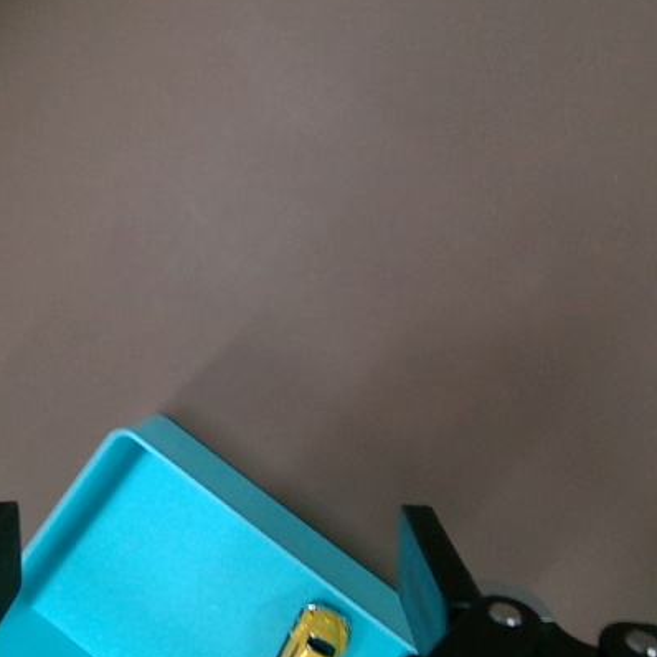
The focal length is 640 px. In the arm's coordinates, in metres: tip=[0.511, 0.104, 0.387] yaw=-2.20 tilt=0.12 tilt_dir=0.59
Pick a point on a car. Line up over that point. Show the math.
Car: at (312, 636)
Where the gripper would land: (292, 324)
Error right in the picture ≈ 0.015 m
Error up in the picture ≈ -0.251 m
Picture right, in the arm's axes = (cos(yaw), sin(yaw)) = (cos(-2.20), sin(-2.20)) = (-0.589, -0.808)
Picture up, in the arm's axes = (-sin(yaw), cos(yaw)) = (0.808, -0.589)
Move = error right × picture right + error up × picture up = 0.015 × (-0.589, -0.808) + (-0.251) × (0.808, -0.589) = (-0.212, 0.136) m
Target = tip + move = (0.511, 0.104) + (-0.212, 0.136) = (0.299, 0.240) m
Distance to move = √((-0.212)² + 0.136²) = 0.252 m
Lined up already (within 0.02 m)? 0.252 ≥ 0.02, so no
